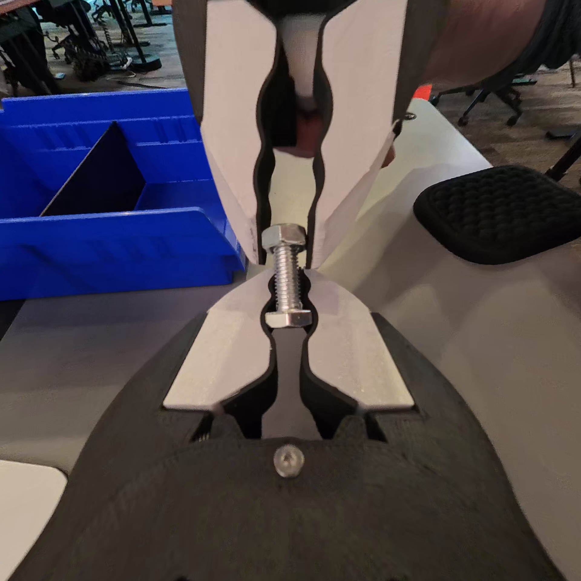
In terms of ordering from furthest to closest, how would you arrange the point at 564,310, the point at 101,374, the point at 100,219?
the point at 564,310
the point at 101,374
the point at 100,219

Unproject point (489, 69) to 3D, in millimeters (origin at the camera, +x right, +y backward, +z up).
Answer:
(160, -196, 177)

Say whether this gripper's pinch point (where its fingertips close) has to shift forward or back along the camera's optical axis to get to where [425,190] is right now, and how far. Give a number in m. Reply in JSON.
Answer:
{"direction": "forward", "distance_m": 0.156}

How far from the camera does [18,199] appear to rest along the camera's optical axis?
297 mm

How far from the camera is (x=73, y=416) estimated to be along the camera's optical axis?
0.183 meters

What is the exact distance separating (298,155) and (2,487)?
28.7cm

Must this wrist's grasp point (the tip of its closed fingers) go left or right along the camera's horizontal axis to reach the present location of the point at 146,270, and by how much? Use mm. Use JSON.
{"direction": "left", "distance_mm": 125}

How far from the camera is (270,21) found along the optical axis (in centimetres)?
8.3

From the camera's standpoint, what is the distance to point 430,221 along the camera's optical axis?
276mm

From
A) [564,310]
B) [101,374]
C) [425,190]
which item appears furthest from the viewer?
[425,190]

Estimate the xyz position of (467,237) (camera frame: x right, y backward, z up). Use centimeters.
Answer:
(18.2, -25.0, 5.4)

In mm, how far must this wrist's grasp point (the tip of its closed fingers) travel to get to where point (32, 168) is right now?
404

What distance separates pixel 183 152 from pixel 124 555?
37.1cm

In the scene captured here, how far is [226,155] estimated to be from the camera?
0.295 feet

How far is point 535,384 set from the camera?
187mm

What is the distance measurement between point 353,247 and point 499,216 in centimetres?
15.9

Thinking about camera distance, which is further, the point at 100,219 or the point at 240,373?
the point at 100,219

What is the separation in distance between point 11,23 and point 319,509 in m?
2.911

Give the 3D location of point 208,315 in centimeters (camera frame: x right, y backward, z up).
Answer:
(-3.1, -9.2, -0.9)

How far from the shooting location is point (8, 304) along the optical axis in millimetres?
241

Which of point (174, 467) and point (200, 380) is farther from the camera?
point (200, 380)

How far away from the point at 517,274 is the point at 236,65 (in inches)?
11.85

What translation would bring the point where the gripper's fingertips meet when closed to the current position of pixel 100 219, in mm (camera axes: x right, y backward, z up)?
(-121, -13, 35)

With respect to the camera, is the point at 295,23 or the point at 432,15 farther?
the point at 295,23

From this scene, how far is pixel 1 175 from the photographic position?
0.282m

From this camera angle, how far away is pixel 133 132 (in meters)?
0.294

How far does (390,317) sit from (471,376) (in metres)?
0.073
